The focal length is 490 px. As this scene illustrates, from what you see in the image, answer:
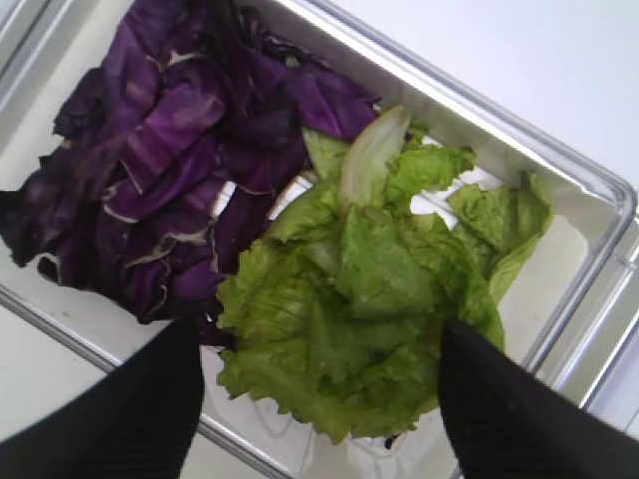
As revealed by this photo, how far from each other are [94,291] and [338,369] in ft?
0.310

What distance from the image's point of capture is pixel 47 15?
0.189 m

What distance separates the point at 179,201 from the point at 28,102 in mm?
76

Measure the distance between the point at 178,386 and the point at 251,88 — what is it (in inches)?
4.38

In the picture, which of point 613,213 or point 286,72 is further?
point 286,72

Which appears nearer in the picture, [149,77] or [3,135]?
[149,77]

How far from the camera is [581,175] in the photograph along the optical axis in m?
0.159

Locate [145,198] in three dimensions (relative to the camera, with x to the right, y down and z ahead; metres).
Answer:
(-0.065, -0.015, 0.182)

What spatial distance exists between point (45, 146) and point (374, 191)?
13.3 cm

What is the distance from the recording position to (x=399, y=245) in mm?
167

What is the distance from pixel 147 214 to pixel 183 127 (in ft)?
0.115

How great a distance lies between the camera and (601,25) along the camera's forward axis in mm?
198

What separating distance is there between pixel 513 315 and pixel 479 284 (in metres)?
0.041

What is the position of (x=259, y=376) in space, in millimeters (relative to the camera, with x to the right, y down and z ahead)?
(-21, 48, 172)

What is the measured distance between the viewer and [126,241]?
18.5 centimetres

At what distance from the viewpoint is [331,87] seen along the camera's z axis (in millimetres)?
183

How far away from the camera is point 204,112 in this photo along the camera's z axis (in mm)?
175

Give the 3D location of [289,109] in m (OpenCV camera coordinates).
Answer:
(-0.011, -0.047, 0.176)

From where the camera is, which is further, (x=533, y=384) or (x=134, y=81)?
(x=134, y=81)

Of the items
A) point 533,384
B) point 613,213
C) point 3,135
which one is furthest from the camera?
point 3,135

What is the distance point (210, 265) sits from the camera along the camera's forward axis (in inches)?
7.53

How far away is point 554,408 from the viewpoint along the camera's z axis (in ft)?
0.263

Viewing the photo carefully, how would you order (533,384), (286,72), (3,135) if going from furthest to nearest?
1. (3,135)
2. (286,72)
3. (533,384)
